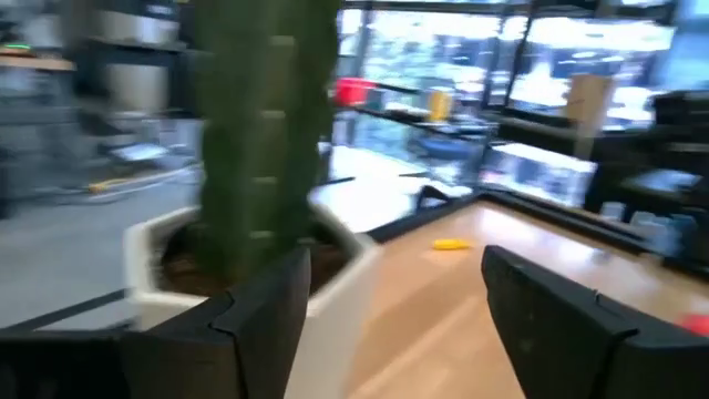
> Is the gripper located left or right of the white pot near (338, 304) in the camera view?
right
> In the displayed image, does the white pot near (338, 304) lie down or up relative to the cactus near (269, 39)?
down
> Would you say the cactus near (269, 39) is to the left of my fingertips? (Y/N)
Y
